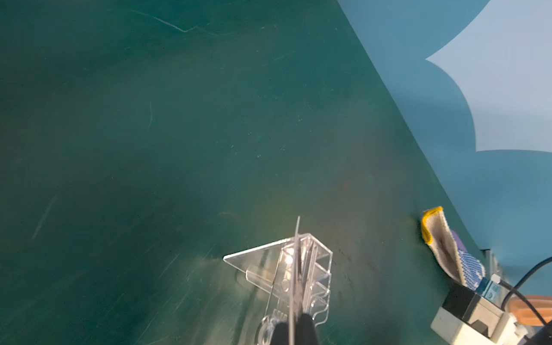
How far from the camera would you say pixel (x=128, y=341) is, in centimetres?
17.8 cm
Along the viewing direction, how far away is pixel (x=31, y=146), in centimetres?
17.7 cm
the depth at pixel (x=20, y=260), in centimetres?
15.9 cm
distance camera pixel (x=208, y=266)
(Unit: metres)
0.222 m
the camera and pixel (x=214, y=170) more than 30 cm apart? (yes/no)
No
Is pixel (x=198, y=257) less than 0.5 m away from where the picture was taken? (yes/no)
Yes
